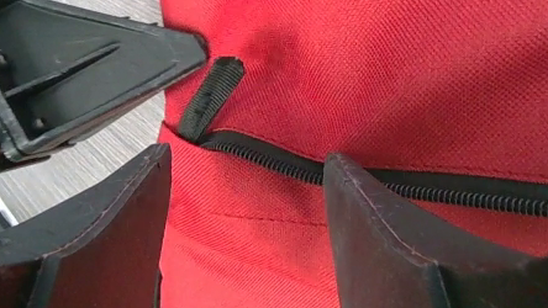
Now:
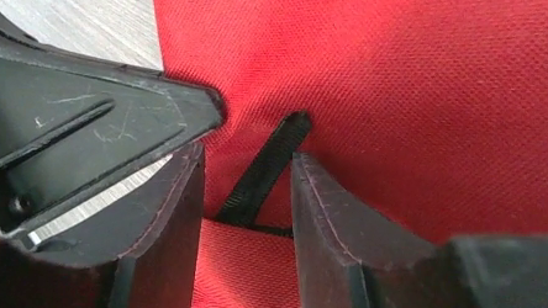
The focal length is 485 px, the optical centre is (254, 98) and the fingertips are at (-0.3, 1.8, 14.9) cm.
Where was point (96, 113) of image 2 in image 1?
[106, 51]
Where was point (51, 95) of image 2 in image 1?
[68, 37]
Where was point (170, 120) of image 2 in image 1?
[165, 57]
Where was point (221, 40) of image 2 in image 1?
out of view
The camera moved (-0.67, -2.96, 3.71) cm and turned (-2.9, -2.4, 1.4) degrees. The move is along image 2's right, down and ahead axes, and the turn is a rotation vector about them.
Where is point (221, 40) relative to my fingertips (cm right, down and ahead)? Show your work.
Match in image 1: out of view, so can't triangulate
Depth ≈ 15.1 cm
Right of the camera = (x − centre x) × depth ÷ focal length = (221 − 254) × 15.1 ÷ 485 = -1.0 cm
Down from the camera = (y − centre y) × depth ÷ focal length = (40 − 98) × 15.1 ÷ 485 = -1.8 cm
Offset = (right, down, depth) − fingertips = (-1.0, -1.8, 15.1) − (-0.3, 1.8, 14.9) = (-0.7, -3.6, 0.2) cm
Would closing now pinch that exact spot? no
